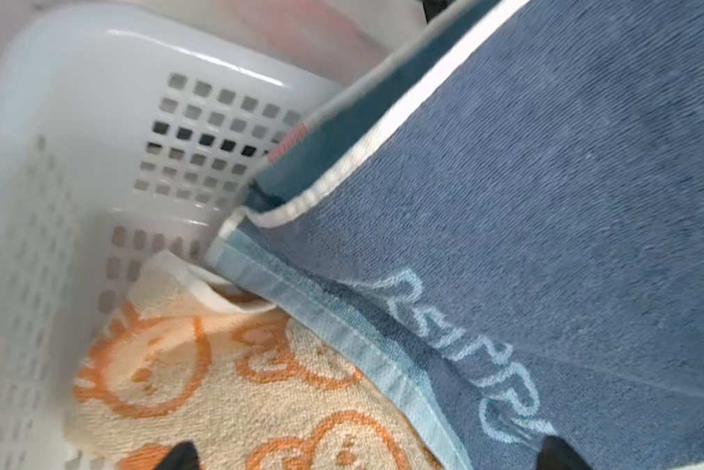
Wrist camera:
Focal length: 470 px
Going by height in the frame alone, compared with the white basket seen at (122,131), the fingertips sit lower.
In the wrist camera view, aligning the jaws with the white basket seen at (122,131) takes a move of 10.6 cm to the left and 1.5 cm up.
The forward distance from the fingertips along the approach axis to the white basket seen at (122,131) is 12.6 cm.
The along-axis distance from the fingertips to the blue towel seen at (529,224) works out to 7.4 cm.
